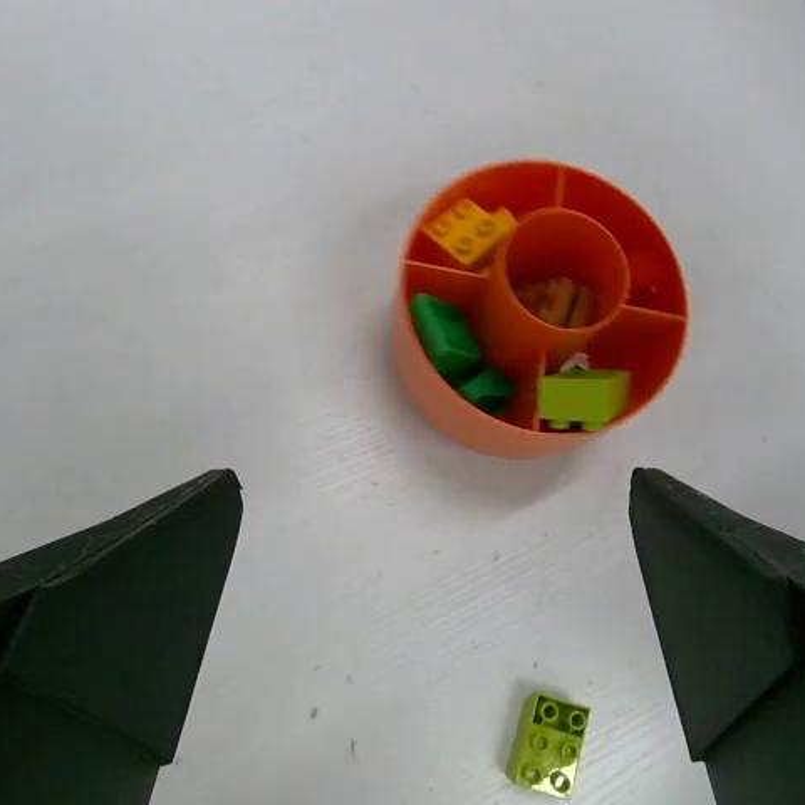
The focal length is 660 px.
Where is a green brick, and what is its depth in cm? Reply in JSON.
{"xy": [545, 753], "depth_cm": 34.5}
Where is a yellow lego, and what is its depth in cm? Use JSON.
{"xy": [468, 230], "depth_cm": 34.3}
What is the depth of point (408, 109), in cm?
44.8
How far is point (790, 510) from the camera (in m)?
0.422
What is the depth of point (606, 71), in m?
0.485
